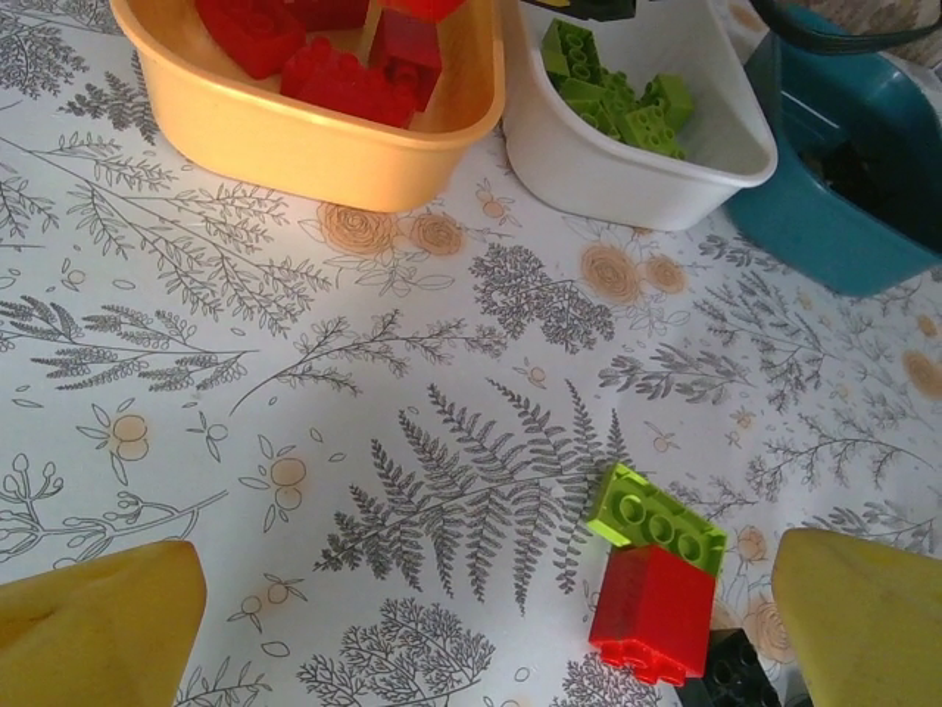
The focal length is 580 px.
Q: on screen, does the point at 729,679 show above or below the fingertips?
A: below
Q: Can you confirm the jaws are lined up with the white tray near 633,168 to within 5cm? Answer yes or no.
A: no
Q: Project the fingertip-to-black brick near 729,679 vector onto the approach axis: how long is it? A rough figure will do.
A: ~8cm
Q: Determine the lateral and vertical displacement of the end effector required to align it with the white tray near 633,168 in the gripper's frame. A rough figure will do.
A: right by 8cm, up by 3cm
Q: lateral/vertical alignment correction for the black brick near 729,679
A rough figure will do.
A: right by 10cm, down by 14cm
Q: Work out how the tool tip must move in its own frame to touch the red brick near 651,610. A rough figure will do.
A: right by 6cm, down by 11cm, forward by 8cm
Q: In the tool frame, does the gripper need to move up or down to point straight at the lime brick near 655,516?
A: down
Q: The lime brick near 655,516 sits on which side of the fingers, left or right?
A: right
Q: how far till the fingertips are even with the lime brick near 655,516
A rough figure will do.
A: ~13cm
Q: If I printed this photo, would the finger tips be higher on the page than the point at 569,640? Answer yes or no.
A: yes
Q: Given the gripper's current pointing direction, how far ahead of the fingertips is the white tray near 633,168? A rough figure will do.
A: ~24cm
